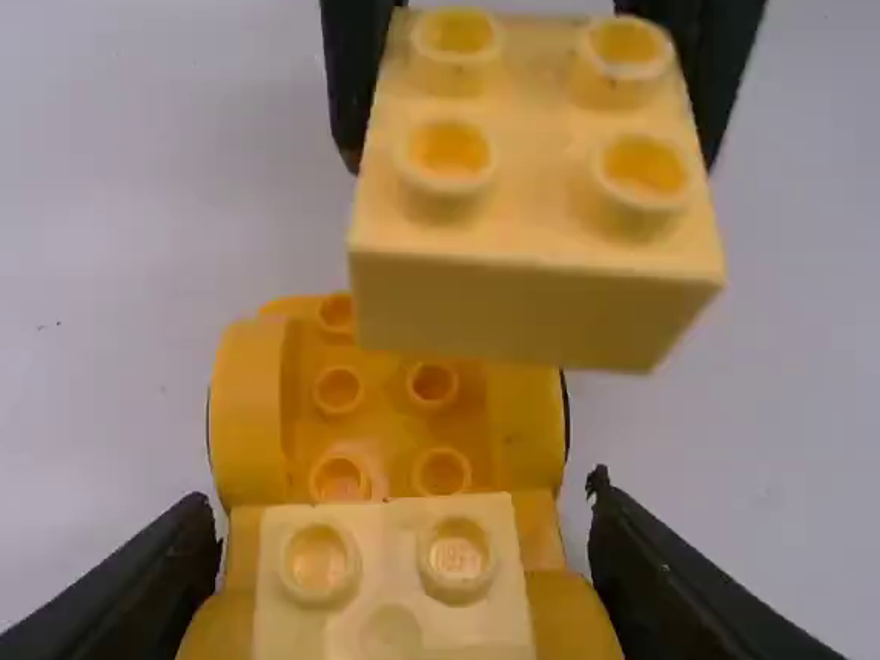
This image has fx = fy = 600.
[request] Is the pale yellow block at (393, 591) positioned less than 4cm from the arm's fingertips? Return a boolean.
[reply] True
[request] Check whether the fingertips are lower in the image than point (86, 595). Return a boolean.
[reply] False
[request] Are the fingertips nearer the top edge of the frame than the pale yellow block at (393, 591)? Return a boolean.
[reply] True
